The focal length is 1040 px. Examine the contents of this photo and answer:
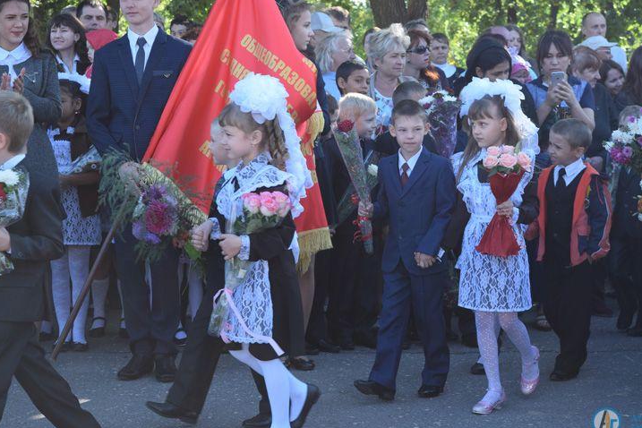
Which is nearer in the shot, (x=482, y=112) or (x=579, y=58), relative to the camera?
(x=482, y=112)

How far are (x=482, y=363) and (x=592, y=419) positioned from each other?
1.07 m

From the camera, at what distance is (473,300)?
242 inches

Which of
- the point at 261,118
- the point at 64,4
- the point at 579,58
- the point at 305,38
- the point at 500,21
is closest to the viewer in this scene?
the point at 261,118

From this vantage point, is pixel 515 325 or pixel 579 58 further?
pixel 579 58

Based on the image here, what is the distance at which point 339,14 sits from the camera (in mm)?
10024

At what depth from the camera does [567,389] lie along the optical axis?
6.32m

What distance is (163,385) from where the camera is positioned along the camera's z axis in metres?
6.39

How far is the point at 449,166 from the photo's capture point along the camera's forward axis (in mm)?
6192

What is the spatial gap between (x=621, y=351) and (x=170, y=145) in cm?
342

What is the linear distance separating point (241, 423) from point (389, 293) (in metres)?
1.20

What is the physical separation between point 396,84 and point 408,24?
161 cm

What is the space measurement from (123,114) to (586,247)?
3057 mm

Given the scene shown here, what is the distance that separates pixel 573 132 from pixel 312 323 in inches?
87.6

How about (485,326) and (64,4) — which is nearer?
(485,326)

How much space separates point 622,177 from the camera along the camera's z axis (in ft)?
27.2

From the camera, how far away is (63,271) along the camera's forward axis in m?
7.51

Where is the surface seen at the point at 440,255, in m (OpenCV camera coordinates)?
(0.70, 0.24, 6.12)

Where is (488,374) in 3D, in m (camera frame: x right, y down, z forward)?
(0.96, 0.92, 5.97)

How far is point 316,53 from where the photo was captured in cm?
871

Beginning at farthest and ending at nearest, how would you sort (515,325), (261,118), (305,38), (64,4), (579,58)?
(64,4) → (579,58) → (305,38) → (515,325) → (261,118)

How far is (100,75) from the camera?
672 cm

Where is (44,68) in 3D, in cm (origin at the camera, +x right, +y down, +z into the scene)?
(-181, -95, 683)
